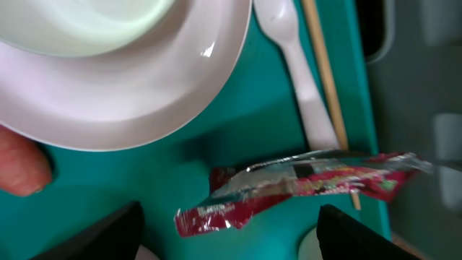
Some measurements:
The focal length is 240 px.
I'm the arm. In my wrist camera, how far is the white bowl located at <61, 28> above or below where I'm pointing?
Answer: 6.6 cm up
How should I move, left or right, to get my gripper in line with the red shiny snack wrapper located at <249, 188>?
Answer: right
How far must the end effector move forward until its tips are level with the red shiny snack wrapper located at <249, 188>?
Answer: 3.3 cm
Relative to where the hand is now, is the white bowl located at <61, 28> left or right?
Answer: left
